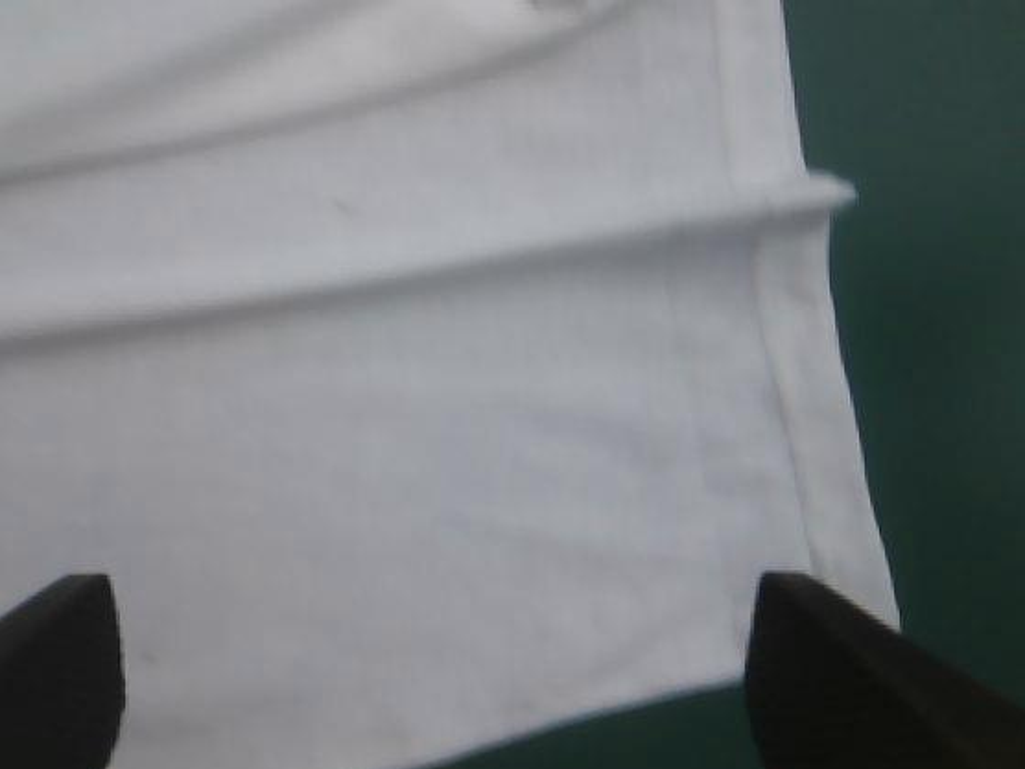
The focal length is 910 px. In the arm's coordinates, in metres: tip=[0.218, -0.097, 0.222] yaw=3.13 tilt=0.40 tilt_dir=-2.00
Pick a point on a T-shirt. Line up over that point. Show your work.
T-shirt: at (404, 461)
Going straight down, the gripper lands at: (354, 506)
Gap right in the image ≈ 0.015 m
Gap up in the image ≈ 0.012 m
Image right, in the arm's axes = (cos(yaw), sin(yaw)) = (cos(3.13), sin(3.13)) = (-1.000, 0.012)
Image up, in the arm's axes = (-sin(yaw), cos(yaw)) = (-0.012, -1.000)
Move = gap right * image right + gap up * image up = 0.015 * (-1.000, 0.012) + 0.012 * (-0.012, -1.000) = (-0.015, -0.012) m
Goal = tip + move = (0.218, -0.097) + (-0.015, -0.012) = (0.203, -0.109) m
Length of the move = sqrt((-0.015)^2 + (-0.012)^2) = 0.019 m
Lined up already (within 0.02 m)? 0.019 < 0.02, so yes
